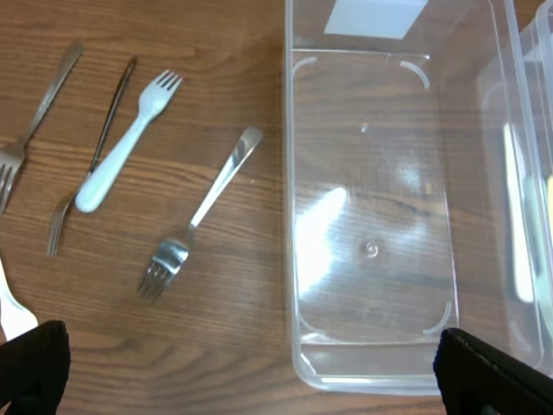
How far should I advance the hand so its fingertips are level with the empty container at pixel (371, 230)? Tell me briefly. About 9.4 inches along the axis.
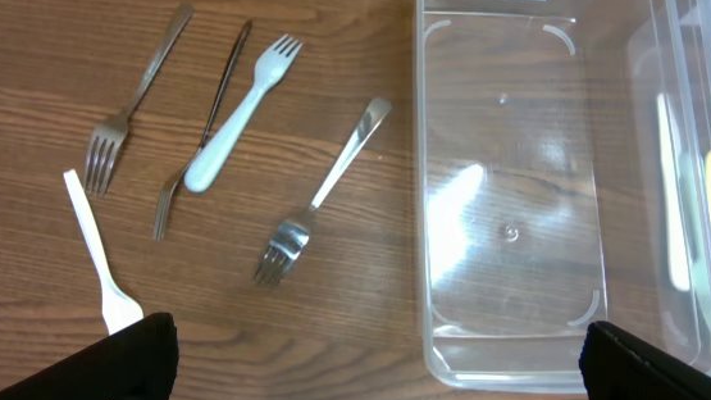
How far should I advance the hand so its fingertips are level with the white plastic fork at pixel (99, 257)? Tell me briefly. About 7.6 inches along the axis.
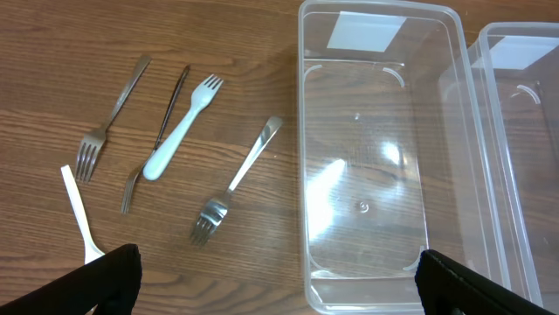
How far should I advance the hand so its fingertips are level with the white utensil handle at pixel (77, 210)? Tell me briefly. About 7.6 inches along the axis.
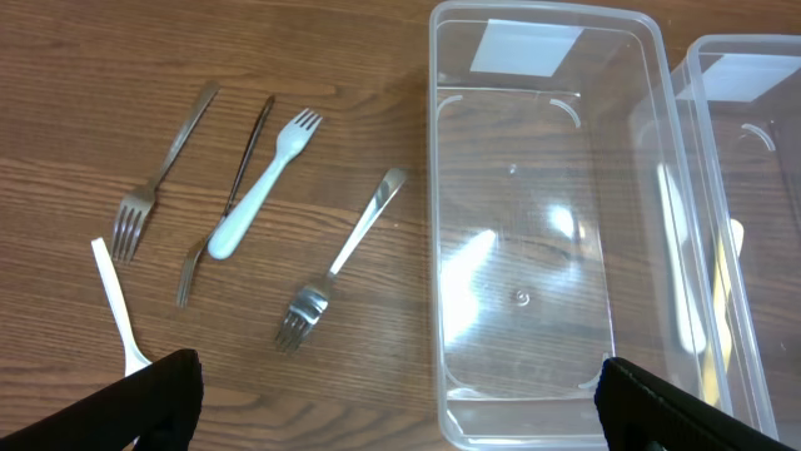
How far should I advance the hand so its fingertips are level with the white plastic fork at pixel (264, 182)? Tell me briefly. About 10.6 inches along the axis.
